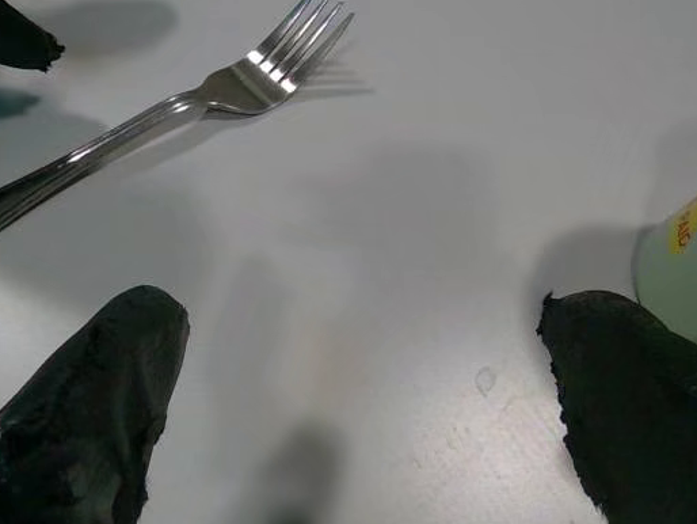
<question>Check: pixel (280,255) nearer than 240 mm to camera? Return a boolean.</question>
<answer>True</answer>
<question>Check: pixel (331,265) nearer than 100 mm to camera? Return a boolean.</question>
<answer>False</answer>
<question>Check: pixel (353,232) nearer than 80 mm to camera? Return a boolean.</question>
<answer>False</answer>
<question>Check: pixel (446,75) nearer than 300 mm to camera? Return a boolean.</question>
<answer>True</answer>
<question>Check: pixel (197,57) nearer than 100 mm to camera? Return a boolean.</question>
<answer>False</answer>
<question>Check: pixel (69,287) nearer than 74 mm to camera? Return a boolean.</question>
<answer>False</answer>
